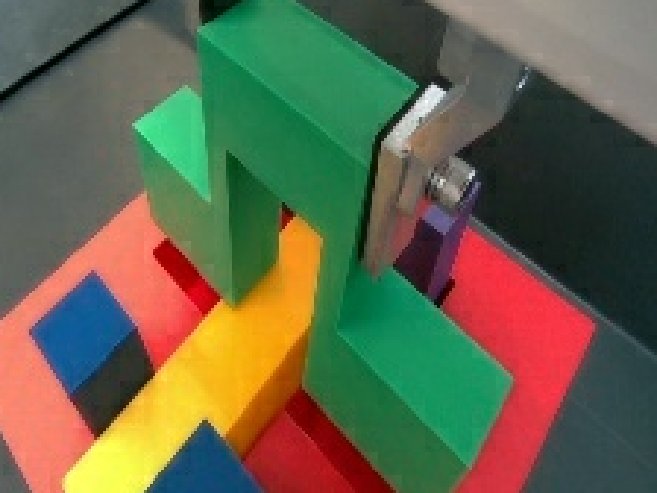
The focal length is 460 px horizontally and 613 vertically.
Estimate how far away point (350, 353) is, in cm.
15.2
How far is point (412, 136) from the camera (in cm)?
10.5
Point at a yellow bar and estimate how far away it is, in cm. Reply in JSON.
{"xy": [241, 365], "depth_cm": 19.3}
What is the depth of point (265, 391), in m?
0.194
